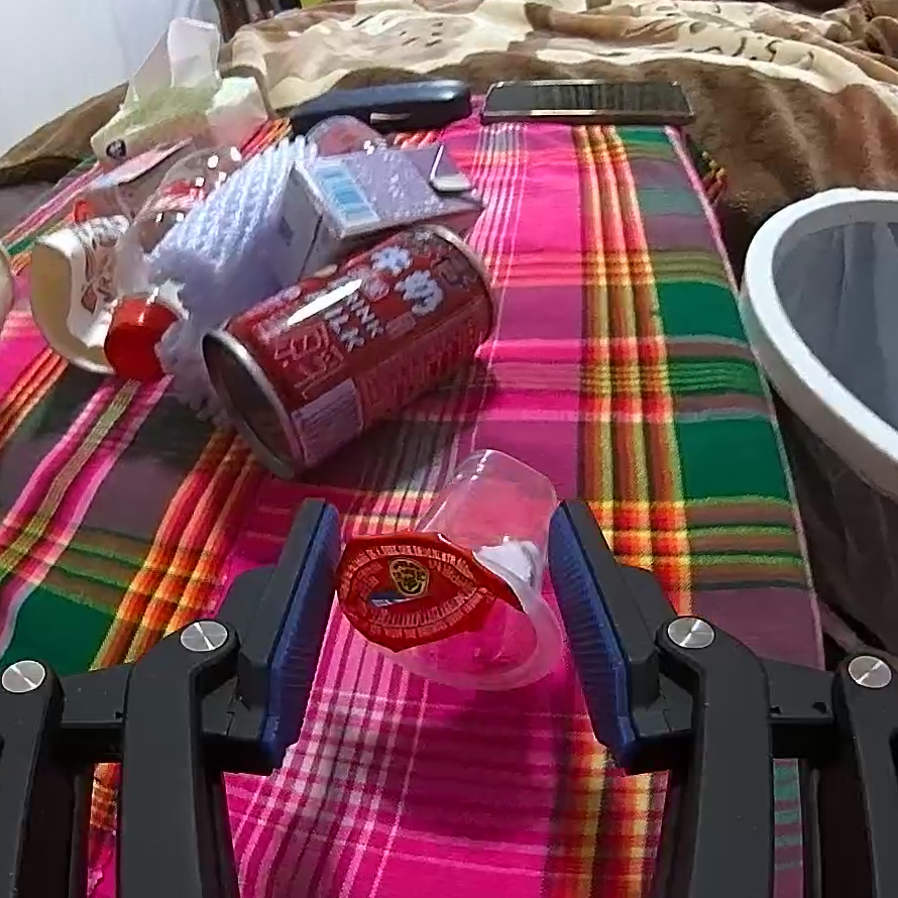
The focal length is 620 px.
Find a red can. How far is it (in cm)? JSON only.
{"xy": [331, 356], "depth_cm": 16.6}
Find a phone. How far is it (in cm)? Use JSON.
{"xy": [544, 101], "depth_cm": 43.0}
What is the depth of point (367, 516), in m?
0.173
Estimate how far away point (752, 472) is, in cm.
16.4
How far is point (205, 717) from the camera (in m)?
0.064
